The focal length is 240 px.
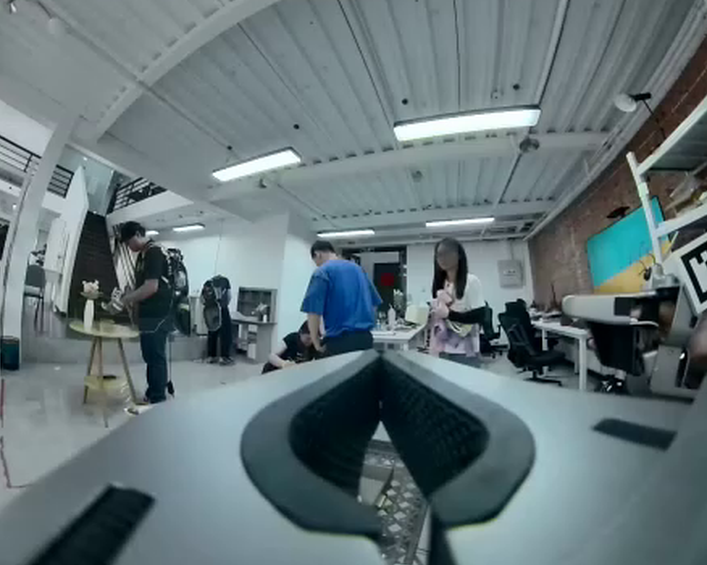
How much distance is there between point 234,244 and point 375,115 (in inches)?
154.56

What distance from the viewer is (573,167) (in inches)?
93.46

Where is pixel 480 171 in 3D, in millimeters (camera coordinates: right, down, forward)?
(1755, -1487, 2851)

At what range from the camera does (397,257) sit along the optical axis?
5.262 metres

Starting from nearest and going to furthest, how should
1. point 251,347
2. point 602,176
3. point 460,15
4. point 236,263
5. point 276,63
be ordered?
1. point 460,15
2. point 276,63
3. point 602,176
4. point 251,347
5. point 236,263

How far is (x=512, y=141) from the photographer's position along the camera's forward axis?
6.651ft

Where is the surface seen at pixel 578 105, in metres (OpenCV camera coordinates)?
(2.200, -1.623, 1.381)

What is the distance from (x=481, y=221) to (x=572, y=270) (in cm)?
172.6

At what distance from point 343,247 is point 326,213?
100.7 centimetres

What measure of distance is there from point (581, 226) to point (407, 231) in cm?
312.7

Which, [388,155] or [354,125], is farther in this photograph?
[388,155]

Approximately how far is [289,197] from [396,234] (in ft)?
7.431

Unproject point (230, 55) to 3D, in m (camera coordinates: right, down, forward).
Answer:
(-1.030, -1.691, 1.294)

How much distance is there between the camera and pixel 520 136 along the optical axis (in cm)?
198.8

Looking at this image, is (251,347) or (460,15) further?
(251,347)

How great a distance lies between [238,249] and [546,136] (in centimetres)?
537.1

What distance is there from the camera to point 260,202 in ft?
13.750

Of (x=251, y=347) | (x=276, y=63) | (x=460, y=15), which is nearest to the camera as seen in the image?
(x=460, y=15)

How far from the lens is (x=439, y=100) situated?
1716 mm

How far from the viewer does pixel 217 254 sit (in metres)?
4.858

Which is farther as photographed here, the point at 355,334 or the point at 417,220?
the point at 417,220

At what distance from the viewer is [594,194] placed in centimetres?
215.8

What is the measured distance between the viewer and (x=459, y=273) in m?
1.509
